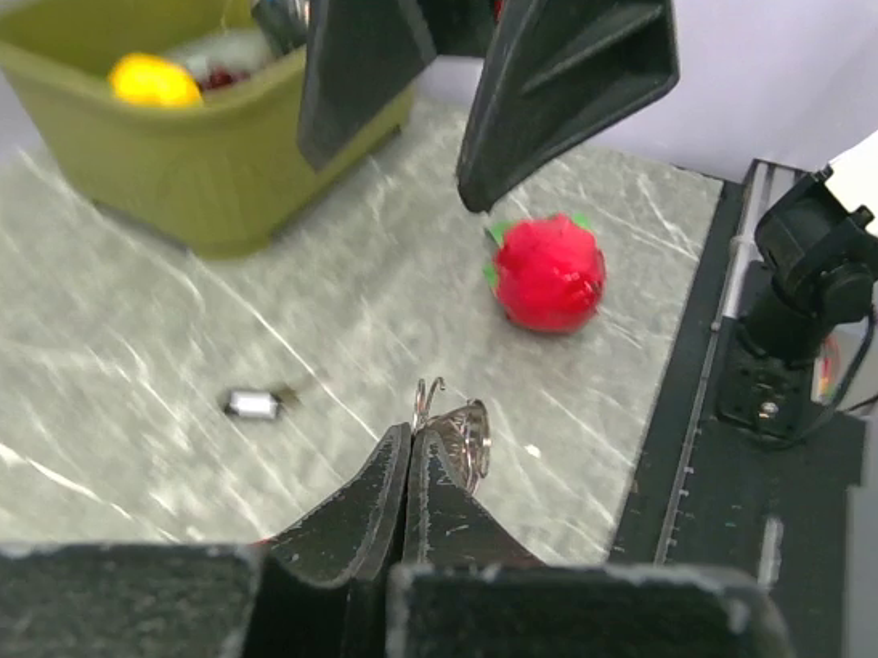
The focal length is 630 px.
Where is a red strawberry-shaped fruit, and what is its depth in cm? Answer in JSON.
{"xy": [548, 272], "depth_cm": 46.9}
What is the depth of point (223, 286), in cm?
56.5
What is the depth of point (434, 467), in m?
0.115
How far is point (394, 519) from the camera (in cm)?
9.3
